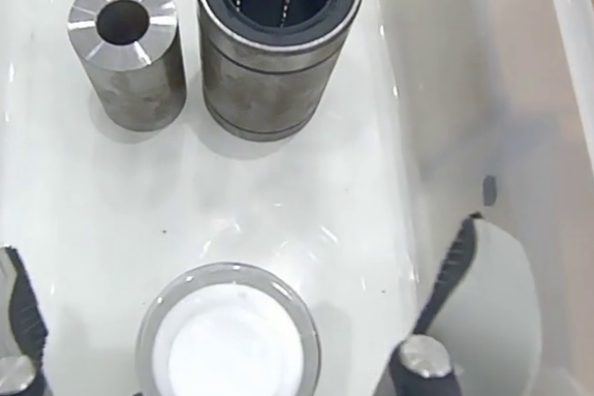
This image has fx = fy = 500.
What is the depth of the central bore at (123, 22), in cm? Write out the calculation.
Physical size ≈ 1.8 cm
Opposite edges: (95, 22), (149, 22)
Size in pixels = 149 - 95 = 54 px
Distance = focal length · physical size / size in pixels = 500 · 1.8 / 54 = 16.7 cm
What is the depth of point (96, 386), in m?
0.193
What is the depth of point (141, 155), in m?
0.211
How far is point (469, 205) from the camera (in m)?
0.168
